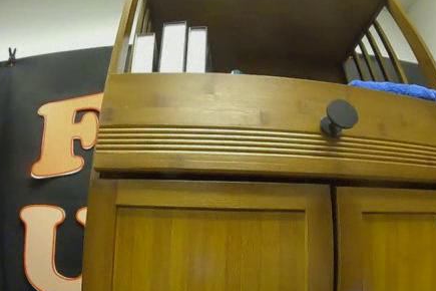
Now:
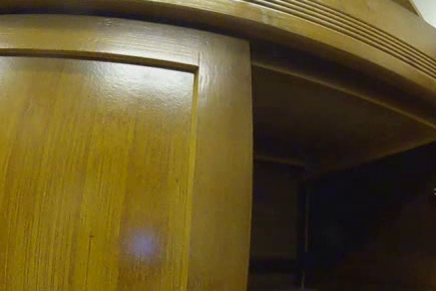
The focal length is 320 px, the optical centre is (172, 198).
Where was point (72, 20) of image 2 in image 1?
[232, 186]
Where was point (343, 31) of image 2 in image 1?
[385, 158]
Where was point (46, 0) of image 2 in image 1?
[213, 172]
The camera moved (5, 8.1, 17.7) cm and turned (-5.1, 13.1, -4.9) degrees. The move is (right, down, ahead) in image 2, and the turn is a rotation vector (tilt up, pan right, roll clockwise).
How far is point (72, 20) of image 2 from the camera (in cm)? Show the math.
In image 1: (232, 186)
Lens distortion: too large to triangulate
Estimated depth ~ 16.2 cm
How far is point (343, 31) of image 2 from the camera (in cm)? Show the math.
In image 1: (385, 158)
Lens distortion: too large to triangulate
Estimated depth ~ 19.4 cm
